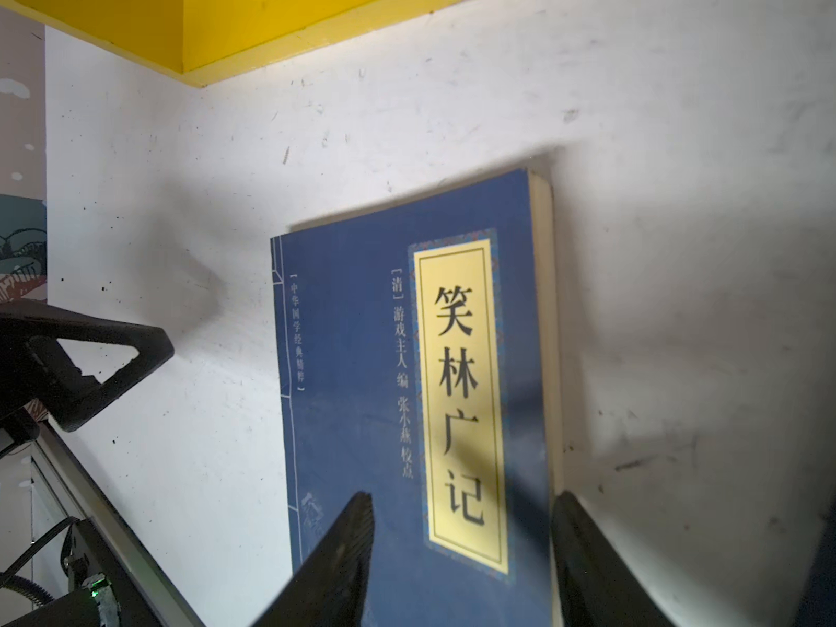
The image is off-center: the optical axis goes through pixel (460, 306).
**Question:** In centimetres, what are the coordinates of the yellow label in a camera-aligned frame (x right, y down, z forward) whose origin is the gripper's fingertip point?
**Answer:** (-0.1, -4.9, 1.3)

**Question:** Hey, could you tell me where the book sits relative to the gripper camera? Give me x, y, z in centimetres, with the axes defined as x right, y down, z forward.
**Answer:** (-1.6, -0.5, 11.6)

